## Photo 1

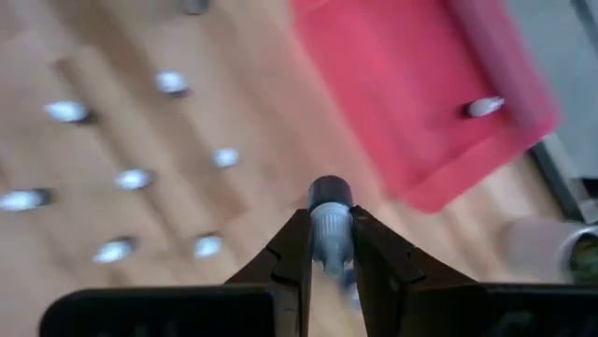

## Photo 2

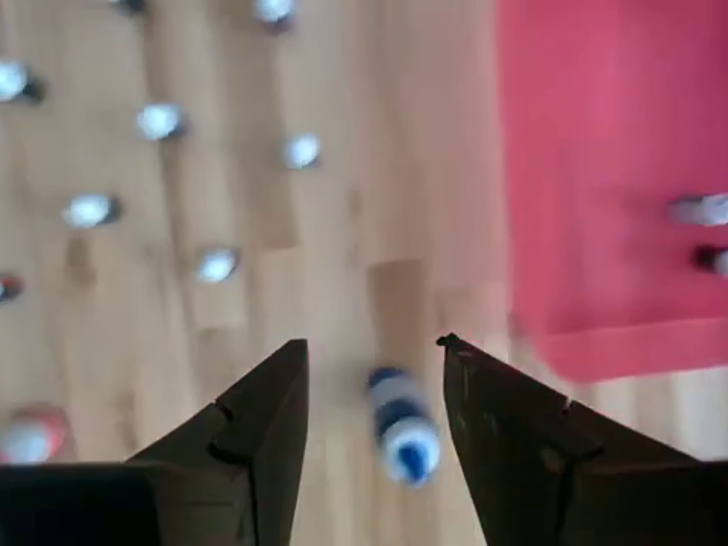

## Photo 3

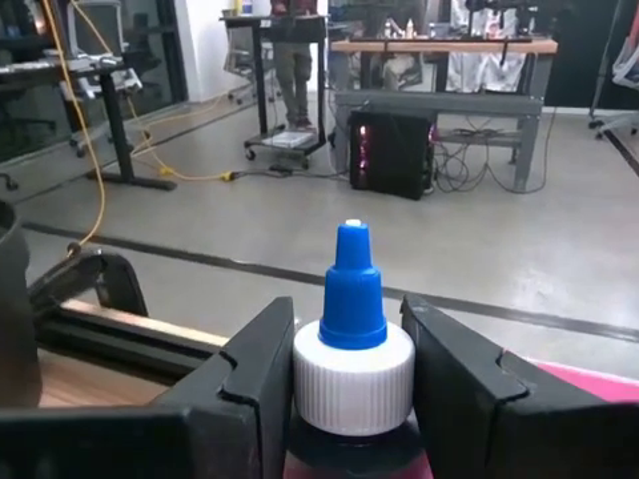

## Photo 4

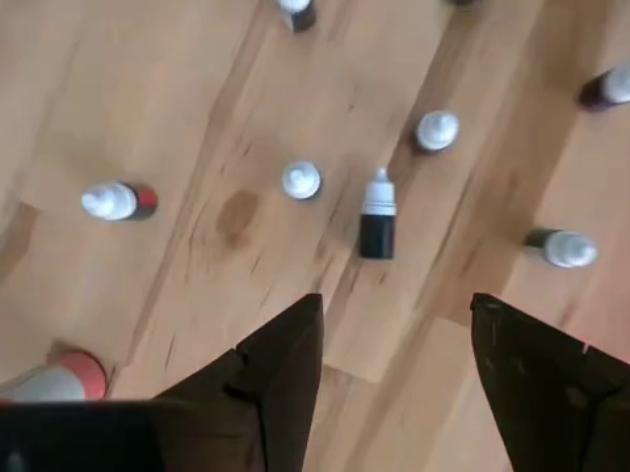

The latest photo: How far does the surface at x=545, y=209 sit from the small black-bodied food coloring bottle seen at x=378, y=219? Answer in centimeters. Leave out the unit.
9.8
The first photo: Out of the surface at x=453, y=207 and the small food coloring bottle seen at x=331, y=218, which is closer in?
small food coloring bottle seen at x=331, y=218
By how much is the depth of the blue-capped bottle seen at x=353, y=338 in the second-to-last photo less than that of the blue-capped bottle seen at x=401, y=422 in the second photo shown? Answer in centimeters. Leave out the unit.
17.6
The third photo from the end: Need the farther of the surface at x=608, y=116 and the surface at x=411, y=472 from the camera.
surface at x=608, y=116
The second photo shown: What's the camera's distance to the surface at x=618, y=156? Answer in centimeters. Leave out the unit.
34.0
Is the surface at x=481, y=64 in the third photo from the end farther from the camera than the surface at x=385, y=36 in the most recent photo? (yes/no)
Yes.
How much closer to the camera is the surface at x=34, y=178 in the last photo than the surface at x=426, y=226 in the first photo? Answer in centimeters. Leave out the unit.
11.1
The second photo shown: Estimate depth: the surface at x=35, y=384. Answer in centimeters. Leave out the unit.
33.1
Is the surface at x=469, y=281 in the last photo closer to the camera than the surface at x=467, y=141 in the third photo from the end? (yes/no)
Yes.
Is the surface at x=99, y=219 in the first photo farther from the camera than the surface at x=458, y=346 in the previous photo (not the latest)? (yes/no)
Yes.
